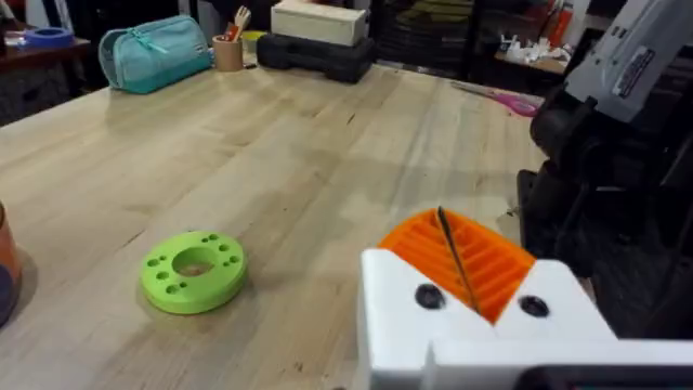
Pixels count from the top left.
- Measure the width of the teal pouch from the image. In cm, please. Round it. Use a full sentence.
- The teal pouch measures 11 cm across.
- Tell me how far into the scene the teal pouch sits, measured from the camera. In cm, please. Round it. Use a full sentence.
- The depth at the teal pouch is 67 cm.
